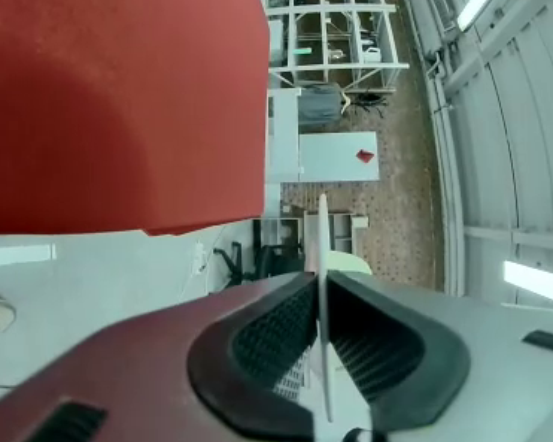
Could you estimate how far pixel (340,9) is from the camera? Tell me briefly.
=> 1.84 m, roughly.
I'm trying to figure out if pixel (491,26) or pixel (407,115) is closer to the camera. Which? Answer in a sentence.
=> Pixel (491,26) is the nearer one.
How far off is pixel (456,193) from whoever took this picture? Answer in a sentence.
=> I'd say 2.15 m.
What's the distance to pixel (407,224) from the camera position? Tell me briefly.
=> 2.53 m or so.
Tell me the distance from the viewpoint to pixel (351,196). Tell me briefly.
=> About 2.61 m from the camera.
